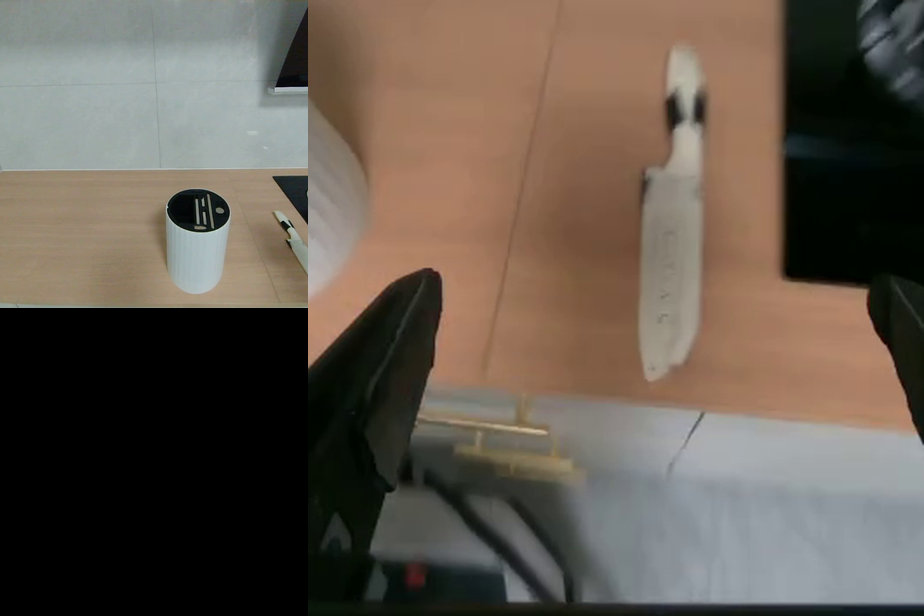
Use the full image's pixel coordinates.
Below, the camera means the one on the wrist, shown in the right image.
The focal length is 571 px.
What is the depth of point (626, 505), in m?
1.081
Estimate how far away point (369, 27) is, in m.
0.470
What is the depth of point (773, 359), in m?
0.387
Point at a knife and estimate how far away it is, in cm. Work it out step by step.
Pixel: (668, 250)
Edges: (641, 213), (701, 214)
Size in pixels = √((701 - 641)² + (214 - 213)²) = 60 px
Real size ≈ 4.3 cm
Distance from the camera = focal length × real size / size in pixels = 571 × 4.3 / 60 = 40.9 cm
